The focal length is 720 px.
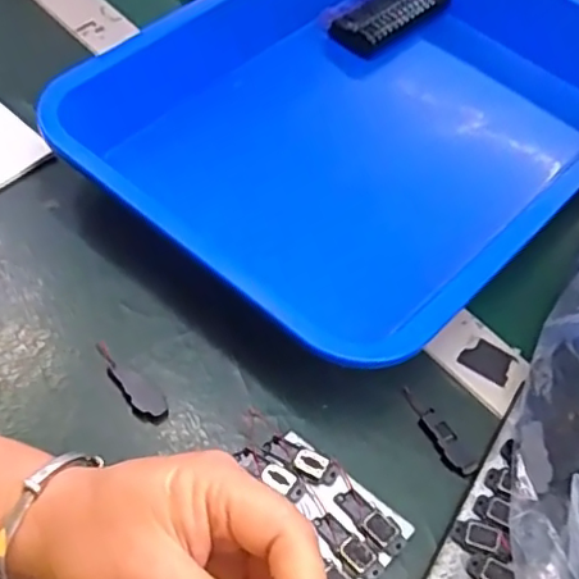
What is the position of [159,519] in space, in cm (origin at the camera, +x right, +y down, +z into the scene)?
(-4.3, 7.6, 22.2)

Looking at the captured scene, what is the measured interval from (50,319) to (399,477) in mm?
209

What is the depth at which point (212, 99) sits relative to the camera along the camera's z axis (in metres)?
0.514

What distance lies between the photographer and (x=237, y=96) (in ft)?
1.725

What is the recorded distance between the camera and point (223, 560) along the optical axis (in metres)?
0.236

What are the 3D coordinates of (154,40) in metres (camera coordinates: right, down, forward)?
(-0.086, -0.149, 0.481)

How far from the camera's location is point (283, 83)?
541mm

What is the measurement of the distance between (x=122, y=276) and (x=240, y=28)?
20.8cm

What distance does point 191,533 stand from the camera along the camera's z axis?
22.3cm

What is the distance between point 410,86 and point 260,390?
0.884 ft

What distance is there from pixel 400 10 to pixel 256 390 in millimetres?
332

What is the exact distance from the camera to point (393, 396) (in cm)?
39.2

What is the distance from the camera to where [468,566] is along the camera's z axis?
1.073ft

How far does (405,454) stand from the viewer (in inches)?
14.50

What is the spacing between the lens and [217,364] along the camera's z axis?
0.391m

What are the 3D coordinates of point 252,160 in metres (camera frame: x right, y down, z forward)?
(-0.026, -0.082, 0.512)

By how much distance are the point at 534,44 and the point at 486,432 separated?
341mm

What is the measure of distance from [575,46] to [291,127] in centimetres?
21.7
